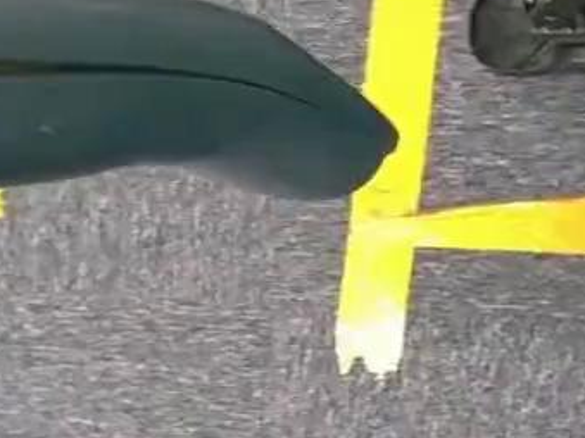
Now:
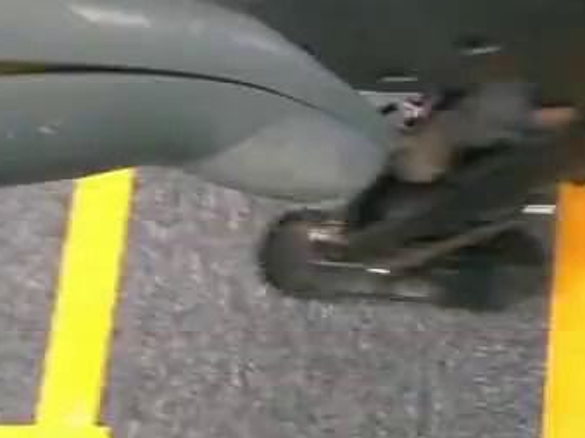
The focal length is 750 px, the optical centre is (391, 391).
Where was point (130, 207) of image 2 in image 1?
out of view
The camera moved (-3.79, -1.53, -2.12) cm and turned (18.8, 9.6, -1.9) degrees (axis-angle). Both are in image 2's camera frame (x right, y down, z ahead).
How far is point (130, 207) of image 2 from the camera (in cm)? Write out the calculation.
Match in image 1: out of view, so can't triangulate
Estimated depth ≈ 37.2 cm
